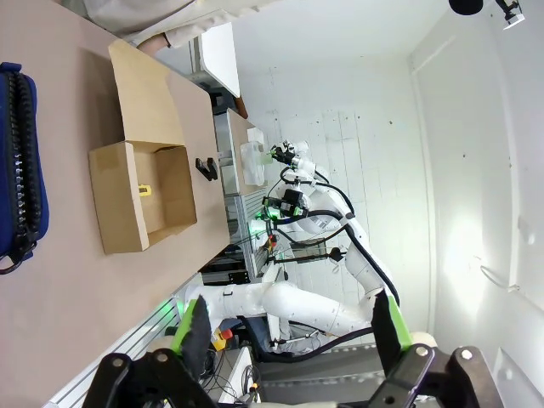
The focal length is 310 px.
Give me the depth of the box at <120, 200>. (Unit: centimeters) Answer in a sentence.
The camera sees the box at <120, 200> at a depth of 46.2cm.
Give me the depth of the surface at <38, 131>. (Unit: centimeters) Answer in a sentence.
The camera sees the surface at <38, 131> at a depth of 34.5cm.
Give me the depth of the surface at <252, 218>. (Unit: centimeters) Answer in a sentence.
The camera sees the surface at <252, 218> at a depth of 220.1cm.
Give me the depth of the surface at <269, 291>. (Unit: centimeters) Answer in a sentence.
The camera sees the surface at <269, 291> at a depth of 98.1cm.
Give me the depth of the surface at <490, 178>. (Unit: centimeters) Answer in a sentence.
The camera sees the surface at <490, 178> at a depth of 192.3cm.
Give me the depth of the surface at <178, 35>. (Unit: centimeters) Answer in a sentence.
The camera sees the surface at <178, 35> at a depth of 64.1cm.
